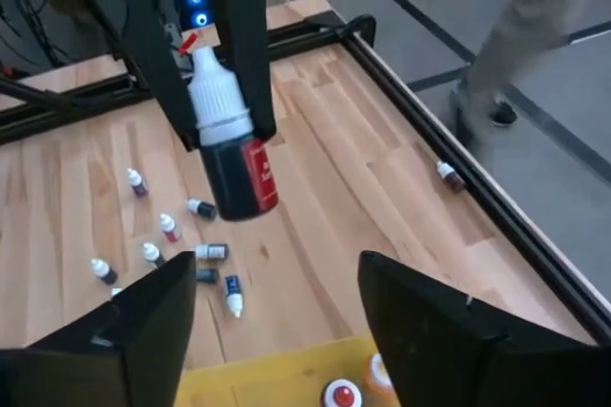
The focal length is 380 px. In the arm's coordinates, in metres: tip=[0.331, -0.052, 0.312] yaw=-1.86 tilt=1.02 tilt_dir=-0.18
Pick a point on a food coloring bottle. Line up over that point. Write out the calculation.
Food coloring bottle: at (236, 172)
Going straight down, the gripper lands: below the picture
Gap right in the picture: about -0.011 m
Gap up in the picture: about 0.019 m
Picture right, in the arm's axes = (cos(yaw), sin(yaw)) = (cos(-1.86), sin(-1.86)) = (-0.285, -0.958)
Picture up, in the arm's axes = (-sin(yaw), cos(yaw)) = (0.958, -0.285)
Move = gap right * picture right + gap up * picture up = -0.011 * (-0.285, -0.958) + 0.019 * (0.958, -0.285) = (0.021, 0.005) m
Goal = tip + move = (0.331, -0.052) + (0.021, 0.005) = (0.352, -0.047) m
Length of the move = sqrt(0.021^2 + 0.005^2) = 0.022 m
Lined up before the move (within 0.02 m)? 0.022 >= 0.02, so no
